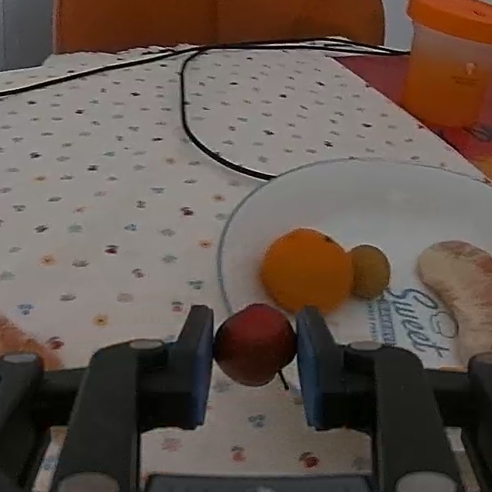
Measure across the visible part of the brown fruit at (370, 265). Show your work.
True size ≈ 2.7 cm
Edges: (369, 245), (372, 298)
Apparent size = sqrt((372 - 369)^2 + (298 - 245)^2) = 53 px
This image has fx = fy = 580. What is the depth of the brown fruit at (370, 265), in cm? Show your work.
Depth = focal length * true size / apparent size = 580 * 2.7 / 53 = 29.5 cm
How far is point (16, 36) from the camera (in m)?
1.58
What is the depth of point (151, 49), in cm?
67.6
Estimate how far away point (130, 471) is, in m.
0.06
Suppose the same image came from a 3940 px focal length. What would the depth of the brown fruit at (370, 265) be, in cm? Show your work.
Depth = focal length * true size / apparent size = 3940 * 2.7 / 53 = 200.7 cm
